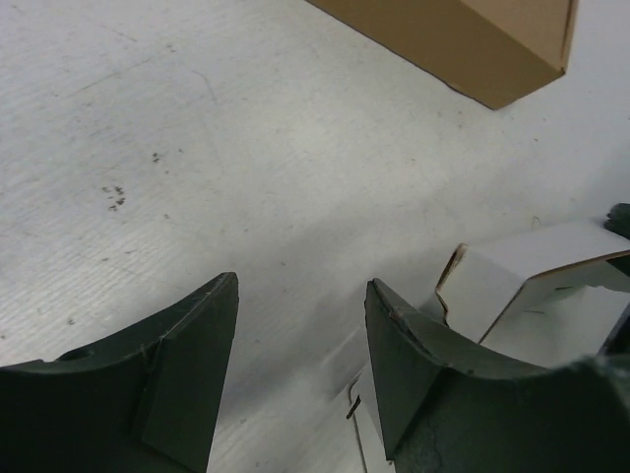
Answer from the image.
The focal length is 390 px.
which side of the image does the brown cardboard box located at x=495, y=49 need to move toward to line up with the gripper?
left
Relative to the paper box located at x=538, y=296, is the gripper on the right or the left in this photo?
left
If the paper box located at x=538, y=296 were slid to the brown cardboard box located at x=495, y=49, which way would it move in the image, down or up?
up
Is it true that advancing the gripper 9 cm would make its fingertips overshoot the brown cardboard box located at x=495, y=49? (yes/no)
no
